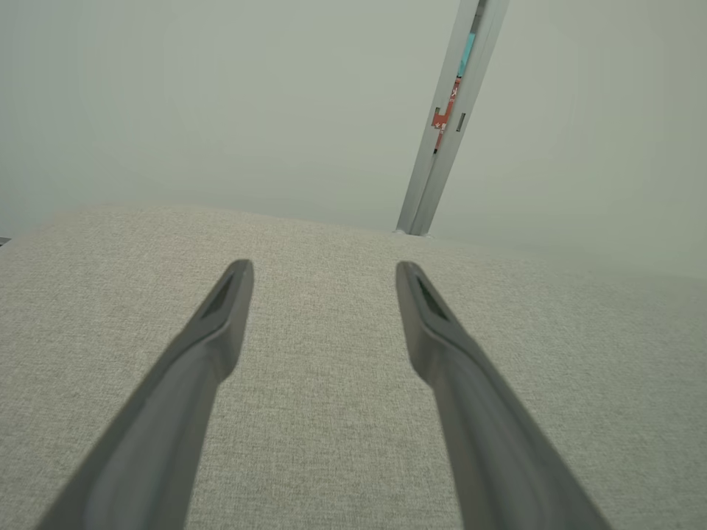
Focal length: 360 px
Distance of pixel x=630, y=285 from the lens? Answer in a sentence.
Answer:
Its depth is about 49.2 cm.
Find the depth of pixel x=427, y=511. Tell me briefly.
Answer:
Somewhere near 19.3 cm.
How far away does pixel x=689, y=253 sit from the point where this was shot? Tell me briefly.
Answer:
Approximately 90.6 cm.
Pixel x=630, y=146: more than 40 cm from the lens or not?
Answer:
yes
